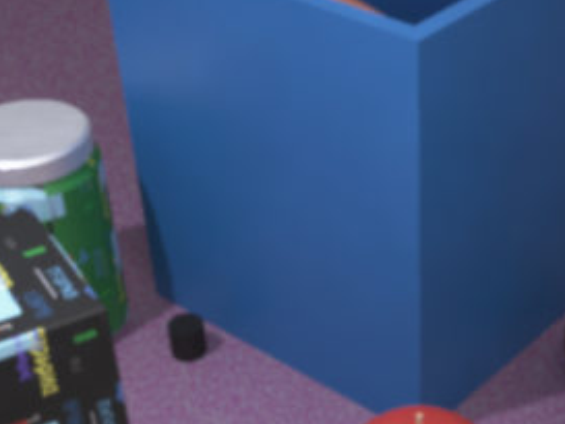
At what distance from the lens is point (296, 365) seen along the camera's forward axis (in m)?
0.69

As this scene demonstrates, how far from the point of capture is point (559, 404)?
2.153 ft

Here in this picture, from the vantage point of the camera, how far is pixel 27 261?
40.4 centimetres

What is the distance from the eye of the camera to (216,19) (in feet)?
2.00

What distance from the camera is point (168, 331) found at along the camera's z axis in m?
0.70

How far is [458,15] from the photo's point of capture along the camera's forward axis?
54.2 centimetres
